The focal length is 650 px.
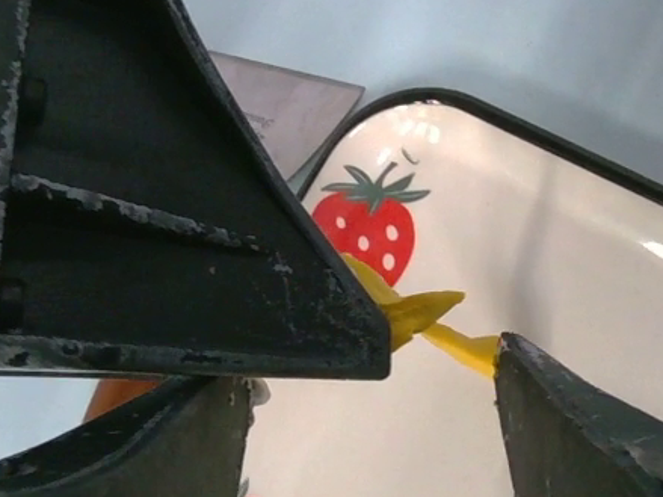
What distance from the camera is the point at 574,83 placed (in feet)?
0.859

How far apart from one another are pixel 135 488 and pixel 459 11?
0.845 ft

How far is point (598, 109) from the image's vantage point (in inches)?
10.10

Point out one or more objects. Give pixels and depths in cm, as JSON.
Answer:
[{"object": "dough", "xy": [417, 316], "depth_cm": 13.9}]

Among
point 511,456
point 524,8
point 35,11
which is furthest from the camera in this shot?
point 524,8

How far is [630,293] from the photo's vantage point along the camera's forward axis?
0.234 metres

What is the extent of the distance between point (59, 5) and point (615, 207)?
20.2 centimetres

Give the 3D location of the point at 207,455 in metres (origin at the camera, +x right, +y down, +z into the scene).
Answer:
(-0.021, 0.036, 0.114)

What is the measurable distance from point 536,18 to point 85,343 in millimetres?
247

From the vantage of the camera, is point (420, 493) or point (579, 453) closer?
point (579, 453)

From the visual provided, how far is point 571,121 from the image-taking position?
259mm

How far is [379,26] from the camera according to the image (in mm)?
297

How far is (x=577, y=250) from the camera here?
24.4cm

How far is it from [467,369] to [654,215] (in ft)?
0.295

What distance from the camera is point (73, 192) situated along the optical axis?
0.301ft

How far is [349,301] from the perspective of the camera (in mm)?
126

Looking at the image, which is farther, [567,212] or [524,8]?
[524,8]

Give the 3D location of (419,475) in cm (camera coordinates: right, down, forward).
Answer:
(3.4, 8.6, 24.2)
